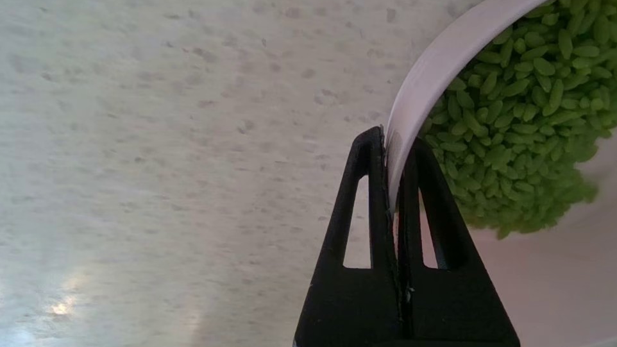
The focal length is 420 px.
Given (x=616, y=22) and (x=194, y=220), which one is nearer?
(x=616, y=22)

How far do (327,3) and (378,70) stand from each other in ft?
0.080

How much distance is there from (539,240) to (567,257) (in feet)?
0.044

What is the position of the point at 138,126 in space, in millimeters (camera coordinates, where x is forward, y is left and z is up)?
(131, 51, 15)

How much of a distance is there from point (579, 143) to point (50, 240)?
0.617 feet

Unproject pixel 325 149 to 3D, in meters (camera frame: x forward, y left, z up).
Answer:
(0.137, -0.006, 0.008)

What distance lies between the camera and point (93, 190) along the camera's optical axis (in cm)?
14.5

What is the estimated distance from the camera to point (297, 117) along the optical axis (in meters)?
0.130

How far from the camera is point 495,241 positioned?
0.162 meters

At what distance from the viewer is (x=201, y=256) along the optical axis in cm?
16.3

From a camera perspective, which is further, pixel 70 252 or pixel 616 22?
pixel 70 252

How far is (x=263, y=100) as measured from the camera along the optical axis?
4.98 inches

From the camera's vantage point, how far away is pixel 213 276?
0.169 metres

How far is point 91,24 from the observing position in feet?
0.374

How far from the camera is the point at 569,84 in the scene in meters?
0.119

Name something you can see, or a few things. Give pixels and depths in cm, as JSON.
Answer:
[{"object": "green grains", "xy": [542, 98], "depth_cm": 12.2}]
